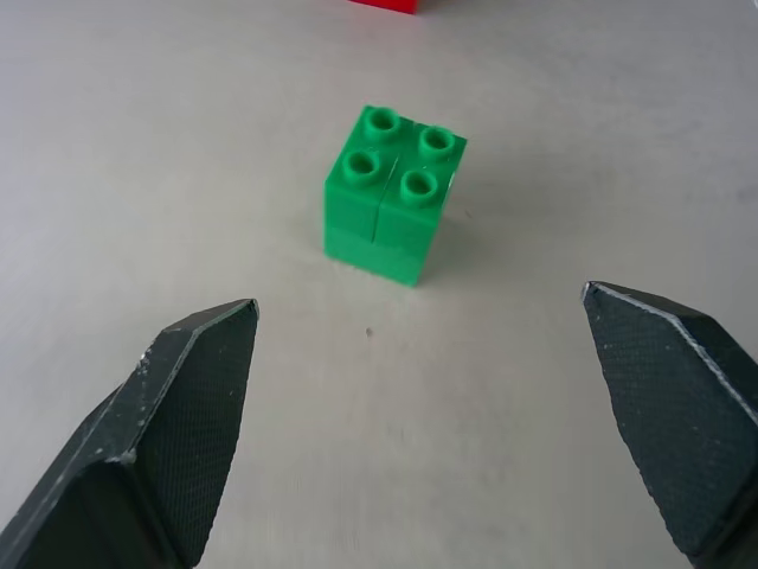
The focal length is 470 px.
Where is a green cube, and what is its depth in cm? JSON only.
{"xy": [387, 184], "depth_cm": 12.3}
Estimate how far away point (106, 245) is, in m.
0.14
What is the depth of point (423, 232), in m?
0.12
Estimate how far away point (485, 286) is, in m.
0.15
